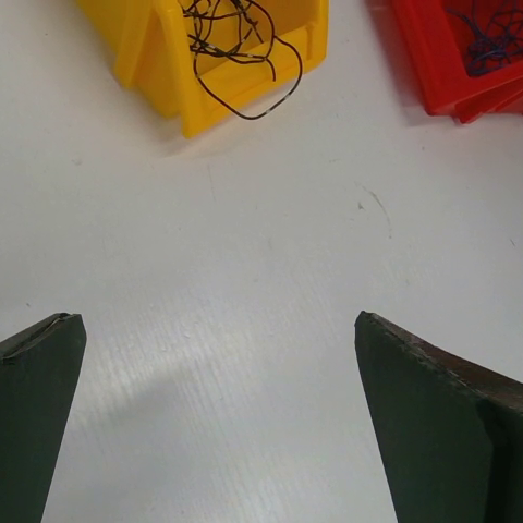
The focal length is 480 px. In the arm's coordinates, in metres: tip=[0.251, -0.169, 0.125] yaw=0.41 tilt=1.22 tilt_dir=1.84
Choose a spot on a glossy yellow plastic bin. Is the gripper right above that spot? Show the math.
Glossy yellow plastic bin: pixel (143, 26)
Going straight down, the gripper lands at: (149, 362)
Error right in the picture ~ -0.025 m
Error up in the picture ~ 0.151 m
Picture right, in the arm's axes = (cos(yaw), sin(yaw)) = (cos(0.41), sin(0.41)) = (0.917, 0.399)
Picture up, in the arm's axes = (-sin(yaw), cos(yaw)) = (-0.399, 0.917)
Move = error right * picture right + error up * picture up = -0.025 * (0.917, 0.399) + 0.151 * (-0.399, 0.917) = (-0.083, 0.128) m
Target = tip + move = (0.251, -0.169) + (-0.083, 0.128) = (0.168, -0.041) m
Distance to move = sqrt((-0.083)**2 + 0.128**2) = 0.153 m
Lined up (within 0.02 m)? 0.153 >= 0.02, so no
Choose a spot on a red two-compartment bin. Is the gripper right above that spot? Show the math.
Red two-compartment bin: pixel (515, 81)
Going straight down, the gripper lands at: (149, 362)
Error right in the picture ~ 0.228 m
Error up in the picture ~ 0.192 m
Picture right, in the arm's axes = (cos(yaw), sin(yaw)) = (cos(0.41), sin(0.41)) = (0.917, 0.399)
Picture up, in the arm's axes = (-sin(yaw), cos(yaw)) = (-0.399, 0.917)
Move = error right * picture right + error up * picture up = 0.228 * (0.917, 0.399) + 0.192 * (-0.399, 0.917) = (0.132, 0.267) m
Target = tip + move = (0.251, -0.169) + (0.132, 0.267) = (0.383, 0.098) m
Distance to move = sqrt(0.132**2 + 0.267**2) = 0.298 m
Lined up (within 0.02 m)? 0.298 >= 0.02, so no
